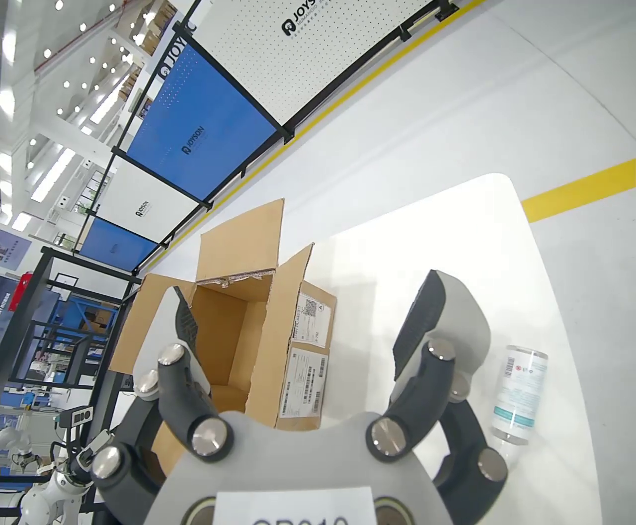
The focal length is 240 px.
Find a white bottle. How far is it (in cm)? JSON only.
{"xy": [526, 367], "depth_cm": 23.6}
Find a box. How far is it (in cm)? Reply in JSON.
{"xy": [255, 308], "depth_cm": 63.0}
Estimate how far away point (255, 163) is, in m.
2.67
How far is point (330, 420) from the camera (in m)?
0.38
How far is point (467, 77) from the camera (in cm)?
121.4
